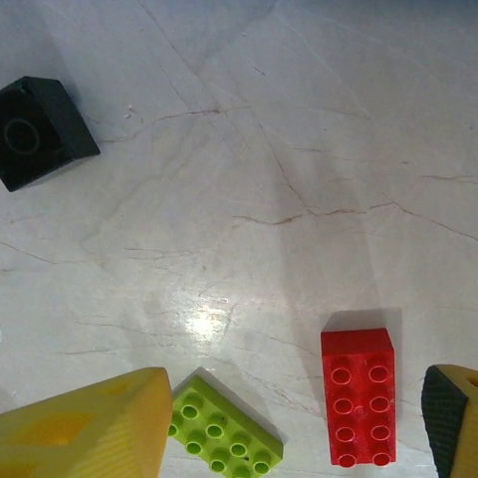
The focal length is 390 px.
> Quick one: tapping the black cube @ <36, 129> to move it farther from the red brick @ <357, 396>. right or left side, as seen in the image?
right
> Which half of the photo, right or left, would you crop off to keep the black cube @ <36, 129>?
right
